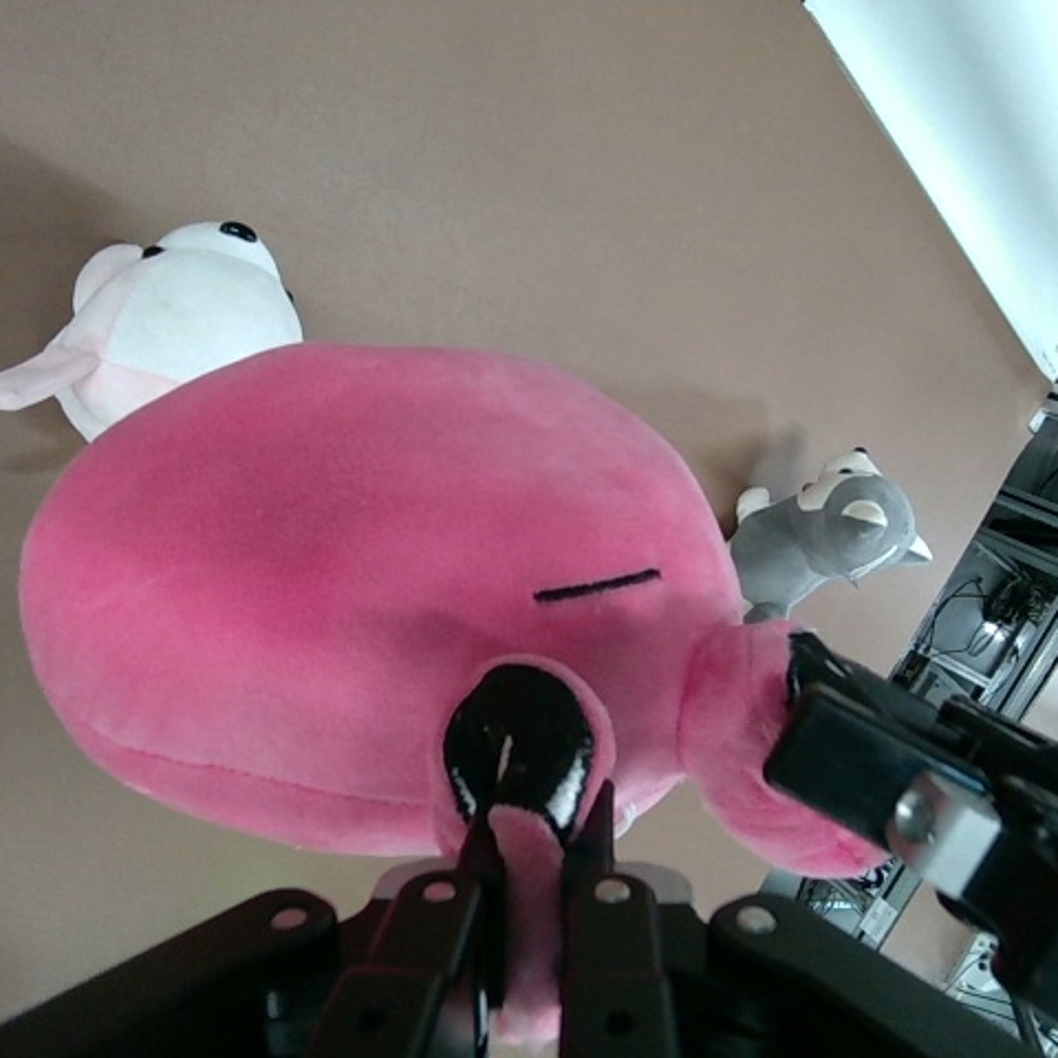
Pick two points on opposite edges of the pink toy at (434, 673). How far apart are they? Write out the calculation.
Physical size ≈ 13.3 cm
Opposite edges: (177, 807), (717, 527)
Size in the image = √((717 - 177)² + (807 - 527)²) = 608 px
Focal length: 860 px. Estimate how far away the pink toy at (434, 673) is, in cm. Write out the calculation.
Depth = focal length · physical size / size in the image = 860 · 13.3 / 608 = 18.8 cm
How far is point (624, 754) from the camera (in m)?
0.184
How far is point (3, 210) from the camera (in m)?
0.435
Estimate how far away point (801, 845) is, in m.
0.199
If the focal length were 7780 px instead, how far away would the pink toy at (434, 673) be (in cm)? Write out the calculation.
Depth = focal length · physical size / size in the image = 7780 · 13.3 / 608 = 170.2 cm
